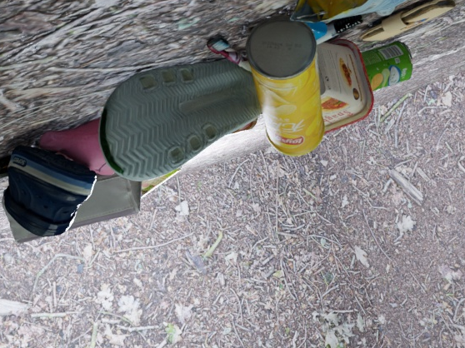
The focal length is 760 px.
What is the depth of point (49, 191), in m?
0.931
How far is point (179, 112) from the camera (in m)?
0.792
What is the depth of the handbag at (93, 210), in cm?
121.5
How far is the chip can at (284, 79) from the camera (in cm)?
82.2
